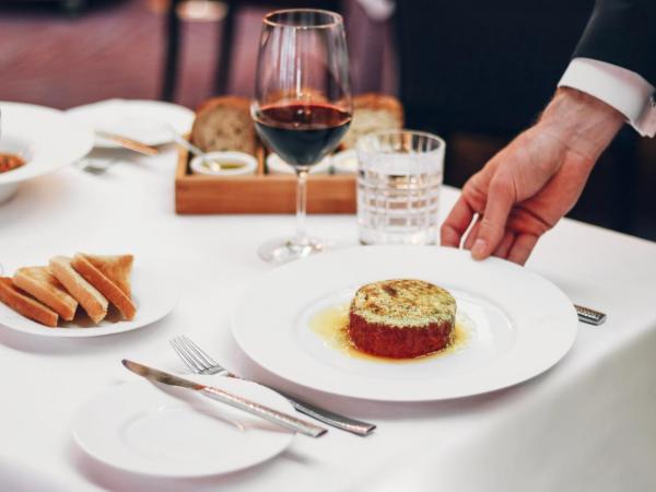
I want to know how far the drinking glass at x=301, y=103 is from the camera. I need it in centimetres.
141.8 cm.

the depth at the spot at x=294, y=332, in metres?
1.243 m.

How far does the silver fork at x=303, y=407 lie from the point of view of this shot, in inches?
44.8 in.

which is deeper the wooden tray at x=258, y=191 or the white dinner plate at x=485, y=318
The wooden tray.

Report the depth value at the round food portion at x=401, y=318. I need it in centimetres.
119.9 cm.

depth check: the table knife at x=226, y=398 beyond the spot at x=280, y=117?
Nope.

